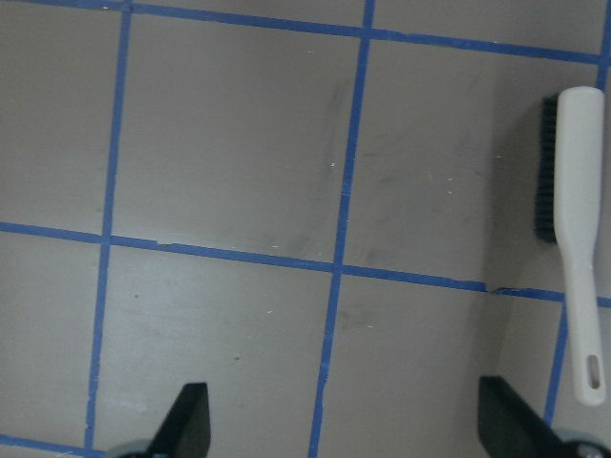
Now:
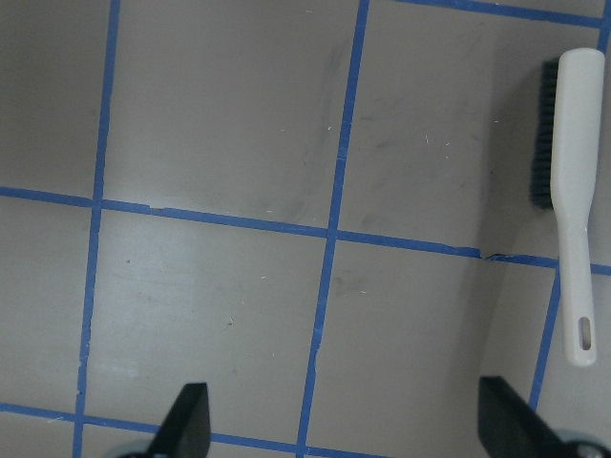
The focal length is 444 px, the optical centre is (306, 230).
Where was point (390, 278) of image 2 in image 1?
[396, 312]
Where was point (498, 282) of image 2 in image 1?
[505, 316]
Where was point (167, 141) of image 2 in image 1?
[175, 179]
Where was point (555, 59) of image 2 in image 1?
[554, 96]
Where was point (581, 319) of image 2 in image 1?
[589, 356]
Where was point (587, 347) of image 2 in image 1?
[596, 386]
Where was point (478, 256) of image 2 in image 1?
[484, 289]
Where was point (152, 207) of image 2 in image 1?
[159, 243]
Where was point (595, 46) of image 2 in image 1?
[594, 83]
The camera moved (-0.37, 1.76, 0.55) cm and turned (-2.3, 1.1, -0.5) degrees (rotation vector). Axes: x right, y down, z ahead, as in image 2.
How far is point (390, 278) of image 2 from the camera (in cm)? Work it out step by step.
Match in image 1: (396, 312)
Lens distortion: small
Without the rotation = (396, 312) rotated by (2.3, -1.1, 0.5) degrees = (386, 294)
Disparity in y = 294 - 278 = 16 px
Pixels from centre = 294 - 230 = 64 px
Depth = (focal length * move down - pixels from centre * move ahead) / disparity = (444 * 1.76 - 64 * 0.55) / 16 = (781.44 - 35.2) / 16 = 746.24 / 16 = 46.6 cm
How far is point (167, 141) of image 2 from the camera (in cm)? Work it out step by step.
Match in image 1: (175, 179)
Lens distortion: small
Without the rotation = (175, 179) rotated by (2.3, -1.1, 0.5) degrees = (165, 159)
Disparity in y = 159 - 141 = 18 px
Pixels from centre = 159 - 230 = -71 px
Depth = (focal length * move down - pixels from centre * move ahead) / disparity = (444 * 1.76 - (-71) * 0.55) / 18 = (781.44 - (-39.05)) / 18 = 820.49 / 18 = 45.6 cm
